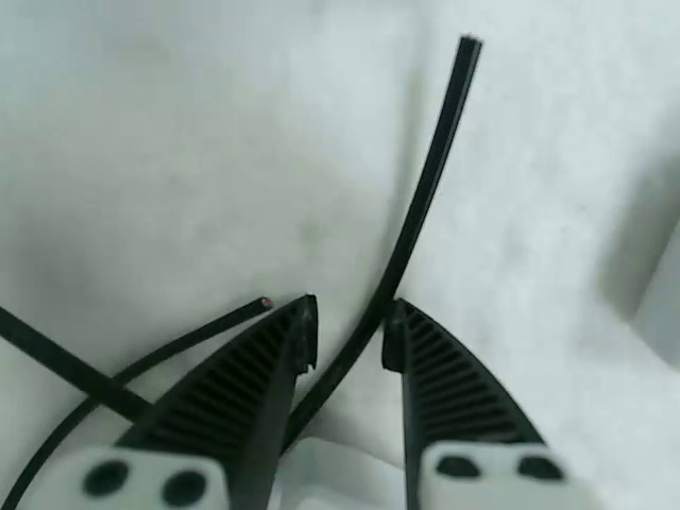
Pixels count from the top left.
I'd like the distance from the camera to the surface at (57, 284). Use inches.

The camera is 5.6in from the surface at (57, 284).

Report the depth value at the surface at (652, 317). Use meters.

Roughly 0.130m from the viewpoint.

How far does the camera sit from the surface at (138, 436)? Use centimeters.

Close to 8.5cm.

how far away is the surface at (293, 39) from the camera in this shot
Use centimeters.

Roughly 11.9cm.

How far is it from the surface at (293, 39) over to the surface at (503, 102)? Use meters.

0.054m or so.

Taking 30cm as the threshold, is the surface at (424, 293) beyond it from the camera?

nope

